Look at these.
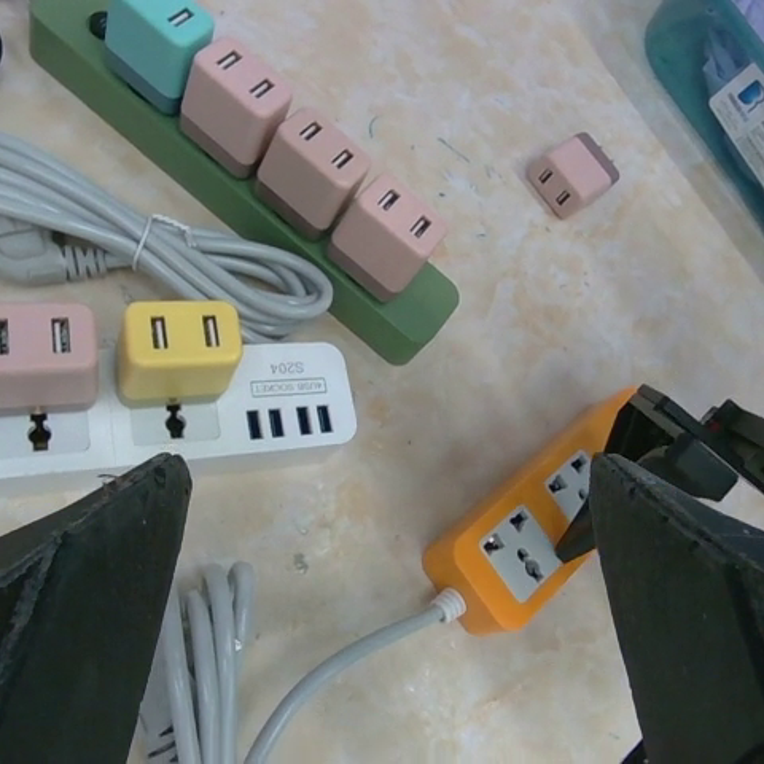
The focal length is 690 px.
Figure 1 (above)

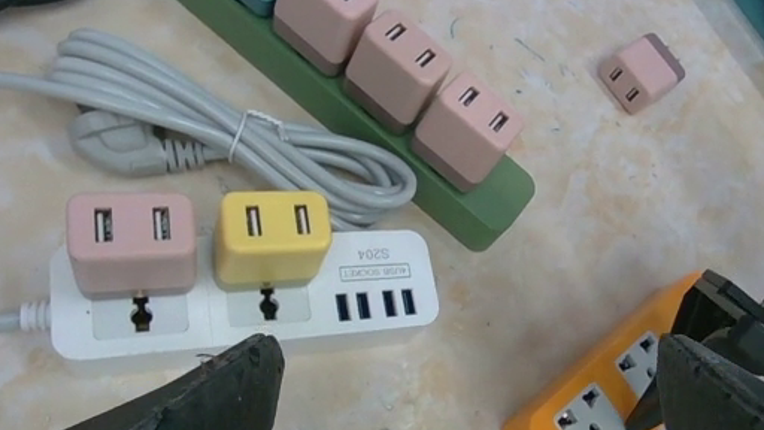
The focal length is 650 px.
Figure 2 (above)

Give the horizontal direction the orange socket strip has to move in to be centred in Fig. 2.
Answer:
left
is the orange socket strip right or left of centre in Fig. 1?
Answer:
right
